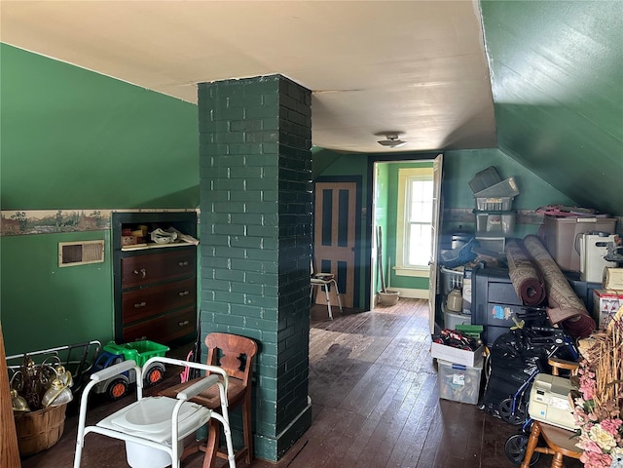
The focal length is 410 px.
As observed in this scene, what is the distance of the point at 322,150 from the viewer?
5.40 m

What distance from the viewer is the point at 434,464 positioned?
97.3 inches

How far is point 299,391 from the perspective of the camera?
272 cm

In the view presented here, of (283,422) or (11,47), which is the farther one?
(283,422)

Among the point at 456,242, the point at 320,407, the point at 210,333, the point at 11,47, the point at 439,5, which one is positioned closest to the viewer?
the point at 439,5

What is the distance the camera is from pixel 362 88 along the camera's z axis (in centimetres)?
254

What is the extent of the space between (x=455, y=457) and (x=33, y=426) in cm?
256

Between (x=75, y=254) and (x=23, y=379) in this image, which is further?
(x=75, y=254)

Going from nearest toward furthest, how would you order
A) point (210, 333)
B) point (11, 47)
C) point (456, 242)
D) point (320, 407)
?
1. point (11, 47)
2. point (210, 333)
3. point (320, 407)
4. point (456, 242)

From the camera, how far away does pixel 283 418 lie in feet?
8.37

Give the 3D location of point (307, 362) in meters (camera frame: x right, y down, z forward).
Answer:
(-0.03, 0.87, 2.81)

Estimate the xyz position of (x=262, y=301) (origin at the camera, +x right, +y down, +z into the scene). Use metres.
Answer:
(-0.29, 0.40, 2.45)

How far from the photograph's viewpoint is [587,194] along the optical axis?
145 inches

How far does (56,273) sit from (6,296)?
38 cm

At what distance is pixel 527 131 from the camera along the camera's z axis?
117 inches

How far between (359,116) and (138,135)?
1.68m

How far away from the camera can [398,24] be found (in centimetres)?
164

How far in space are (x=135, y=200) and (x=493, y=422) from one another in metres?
3.40

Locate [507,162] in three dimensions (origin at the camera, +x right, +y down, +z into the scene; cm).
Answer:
(237, -86, 497)

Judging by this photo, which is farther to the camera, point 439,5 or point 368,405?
point 368,405

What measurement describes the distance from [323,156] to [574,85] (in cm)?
412

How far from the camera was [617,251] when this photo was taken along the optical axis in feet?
9.39

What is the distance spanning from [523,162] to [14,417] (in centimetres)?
495
